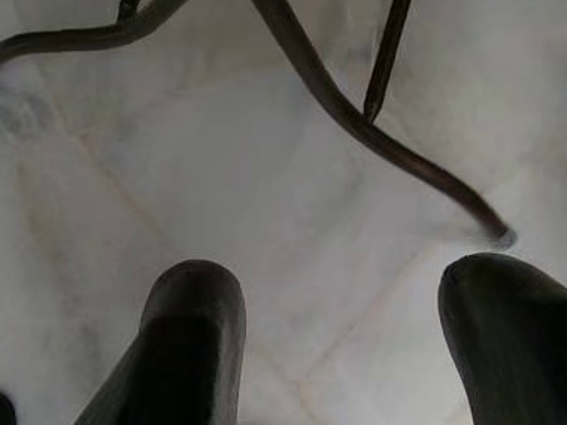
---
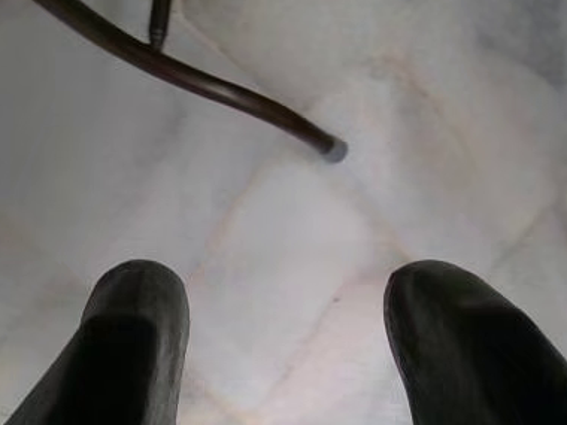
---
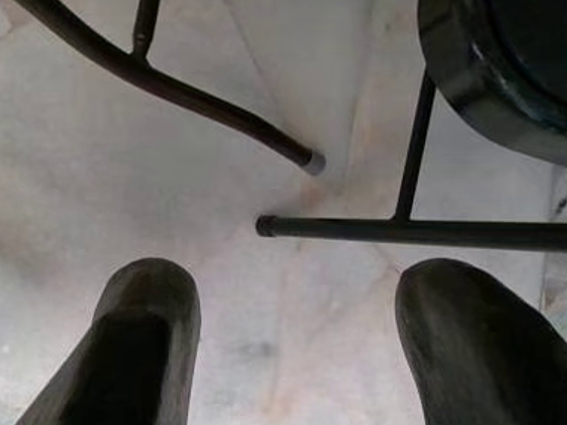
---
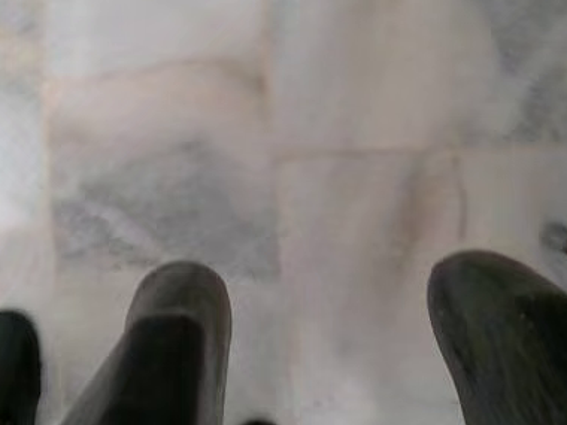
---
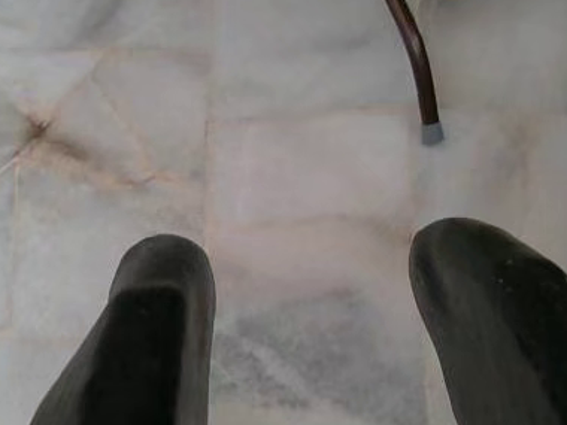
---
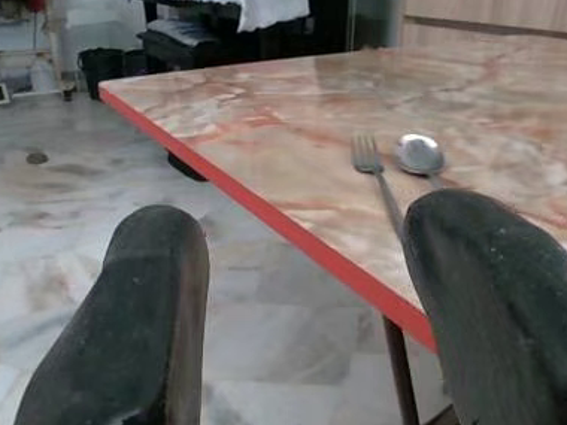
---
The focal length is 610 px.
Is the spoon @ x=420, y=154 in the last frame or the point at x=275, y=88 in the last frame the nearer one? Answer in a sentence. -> The spoon @ x=420, y=154 in the last frame is the nearer one.
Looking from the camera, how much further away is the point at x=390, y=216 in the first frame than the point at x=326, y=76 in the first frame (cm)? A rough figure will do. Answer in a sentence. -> My estimate is 17 centimeters.
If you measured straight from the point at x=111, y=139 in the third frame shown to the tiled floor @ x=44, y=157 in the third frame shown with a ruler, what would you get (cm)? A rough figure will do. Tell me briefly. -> Looks like 7 centimeters.
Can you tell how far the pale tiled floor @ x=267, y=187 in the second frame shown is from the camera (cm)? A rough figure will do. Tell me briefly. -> Somewhere near 65 centimeters.
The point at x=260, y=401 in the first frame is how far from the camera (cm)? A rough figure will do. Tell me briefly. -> Estimated at 65 centimeters.
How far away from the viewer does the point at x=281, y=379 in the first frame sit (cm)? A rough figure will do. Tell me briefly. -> Close to 65 centimeters.
